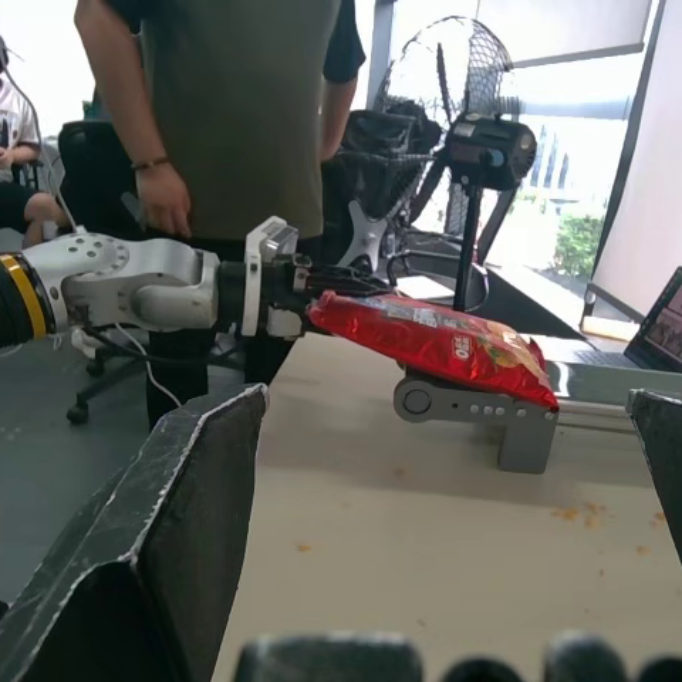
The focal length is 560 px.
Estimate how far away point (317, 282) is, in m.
0.447
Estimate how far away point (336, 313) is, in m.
0.416
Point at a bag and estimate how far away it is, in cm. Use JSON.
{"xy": [462, 348], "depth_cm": 42.8}
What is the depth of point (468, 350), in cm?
42.9
